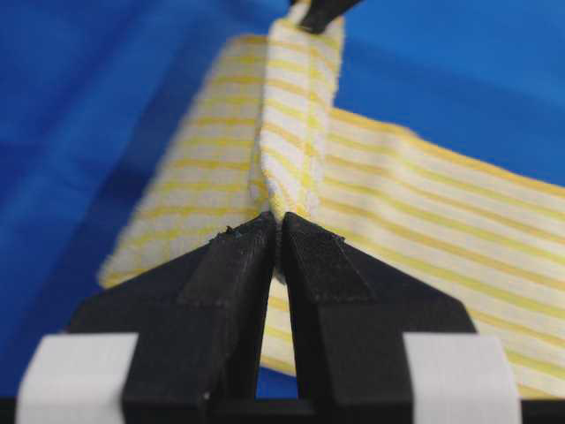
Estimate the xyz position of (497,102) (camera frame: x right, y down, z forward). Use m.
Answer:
(0.125, -0.059, 0.312)

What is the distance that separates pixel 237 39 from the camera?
297mm

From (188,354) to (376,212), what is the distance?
19.9cm

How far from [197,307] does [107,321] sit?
15 millimetres

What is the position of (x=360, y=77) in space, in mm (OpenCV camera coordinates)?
(48, -71, 304)

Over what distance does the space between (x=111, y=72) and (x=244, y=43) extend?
0.07 m

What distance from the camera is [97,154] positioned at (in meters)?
0.25

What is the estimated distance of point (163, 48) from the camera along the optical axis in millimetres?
289

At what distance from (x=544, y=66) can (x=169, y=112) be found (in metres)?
0.22

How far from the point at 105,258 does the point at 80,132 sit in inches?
2.48

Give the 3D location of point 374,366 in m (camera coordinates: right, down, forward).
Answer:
(0.013, 0.020, 0.073)

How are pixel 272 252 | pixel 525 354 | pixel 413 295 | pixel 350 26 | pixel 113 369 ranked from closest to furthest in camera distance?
pixel 113 369 < pixel 413 295 < pixel 272 252 < pixel 525 354 < pixel 350 26

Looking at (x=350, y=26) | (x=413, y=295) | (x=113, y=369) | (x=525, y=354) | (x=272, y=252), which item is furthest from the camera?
(x=350, y=26)

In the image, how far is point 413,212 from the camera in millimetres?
267

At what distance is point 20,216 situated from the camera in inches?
9.25

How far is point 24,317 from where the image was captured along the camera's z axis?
21.7cm

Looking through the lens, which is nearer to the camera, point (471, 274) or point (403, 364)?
point (403, 364)

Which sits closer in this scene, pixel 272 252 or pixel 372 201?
pixel 272 252

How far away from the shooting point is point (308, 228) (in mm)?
141

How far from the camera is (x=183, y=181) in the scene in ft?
0.82

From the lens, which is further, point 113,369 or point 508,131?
point 508,131

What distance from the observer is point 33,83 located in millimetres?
265

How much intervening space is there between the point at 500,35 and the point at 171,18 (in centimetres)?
19.5
